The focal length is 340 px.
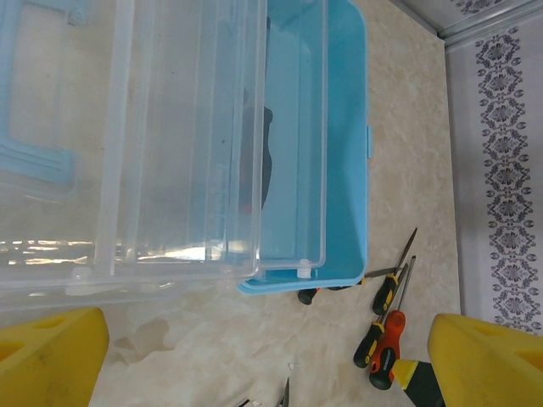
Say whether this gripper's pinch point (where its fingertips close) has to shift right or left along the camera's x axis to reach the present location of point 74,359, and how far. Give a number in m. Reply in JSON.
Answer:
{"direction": "left", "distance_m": 0.047}

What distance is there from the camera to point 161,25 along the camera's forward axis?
26.7 centimetres

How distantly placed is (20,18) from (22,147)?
0.08 metres

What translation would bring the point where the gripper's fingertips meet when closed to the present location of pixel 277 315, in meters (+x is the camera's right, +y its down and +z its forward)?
(0.011, 0.073, 0.234)

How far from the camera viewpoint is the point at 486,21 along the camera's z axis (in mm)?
623

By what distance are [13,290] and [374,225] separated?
1.273 ft

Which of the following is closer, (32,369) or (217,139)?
(32,369)

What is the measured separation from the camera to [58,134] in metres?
0.22

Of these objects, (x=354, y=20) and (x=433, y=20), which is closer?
(x=354, y=20)

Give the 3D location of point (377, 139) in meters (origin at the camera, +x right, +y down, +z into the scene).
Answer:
(0.157, -0.093, 0.466)

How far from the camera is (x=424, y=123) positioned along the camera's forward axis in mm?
565

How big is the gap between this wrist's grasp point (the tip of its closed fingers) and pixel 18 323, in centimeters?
18.4

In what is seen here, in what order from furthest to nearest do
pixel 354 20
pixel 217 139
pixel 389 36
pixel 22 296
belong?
pixel 389 36, pixel 354 20, pixel 217 139, pixel 22 296

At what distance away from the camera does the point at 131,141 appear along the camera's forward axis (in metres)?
0.25

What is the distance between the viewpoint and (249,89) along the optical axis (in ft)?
1.05

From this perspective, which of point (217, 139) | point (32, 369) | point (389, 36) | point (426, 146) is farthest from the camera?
point (426, 146)

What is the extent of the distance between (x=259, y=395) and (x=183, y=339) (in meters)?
0.10

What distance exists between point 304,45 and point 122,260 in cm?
29.1

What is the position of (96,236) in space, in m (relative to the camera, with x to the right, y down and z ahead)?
(-0.116, 0.021, 0.227)

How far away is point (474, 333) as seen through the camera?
3.05 inches

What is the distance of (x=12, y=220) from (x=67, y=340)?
16.2cm

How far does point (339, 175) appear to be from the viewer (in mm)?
342

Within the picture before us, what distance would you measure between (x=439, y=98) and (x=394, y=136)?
0.20 m

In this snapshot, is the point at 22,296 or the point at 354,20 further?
the point at 354,20

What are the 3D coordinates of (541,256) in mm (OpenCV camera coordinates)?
(479, 87, 572)

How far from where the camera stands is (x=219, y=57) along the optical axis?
30.2 cm

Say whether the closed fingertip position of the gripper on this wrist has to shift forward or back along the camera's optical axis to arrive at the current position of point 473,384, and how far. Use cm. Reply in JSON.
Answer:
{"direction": "back", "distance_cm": 1.8}
